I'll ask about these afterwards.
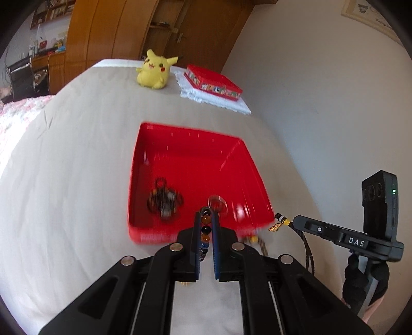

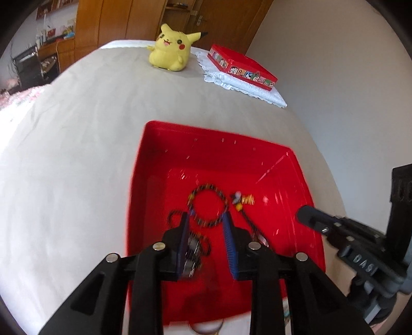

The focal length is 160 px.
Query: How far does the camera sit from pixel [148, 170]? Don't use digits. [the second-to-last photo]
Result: thirty-one centimetres
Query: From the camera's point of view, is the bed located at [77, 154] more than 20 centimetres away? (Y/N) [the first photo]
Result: Y
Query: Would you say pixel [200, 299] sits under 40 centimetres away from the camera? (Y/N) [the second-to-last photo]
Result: Y
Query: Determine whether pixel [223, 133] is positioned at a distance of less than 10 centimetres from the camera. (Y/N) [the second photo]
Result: N
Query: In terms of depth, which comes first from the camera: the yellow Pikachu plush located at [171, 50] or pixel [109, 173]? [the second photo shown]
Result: pixel [109, 173]
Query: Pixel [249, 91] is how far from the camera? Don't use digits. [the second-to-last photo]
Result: one hundred sixty-four centimetres
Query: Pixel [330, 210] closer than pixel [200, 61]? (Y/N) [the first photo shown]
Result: Y
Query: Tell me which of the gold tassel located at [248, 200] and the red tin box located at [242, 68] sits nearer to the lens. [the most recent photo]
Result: the gold tassel
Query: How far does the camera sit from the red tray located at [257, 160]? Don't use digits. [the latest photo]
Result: twenty-eight centimetres
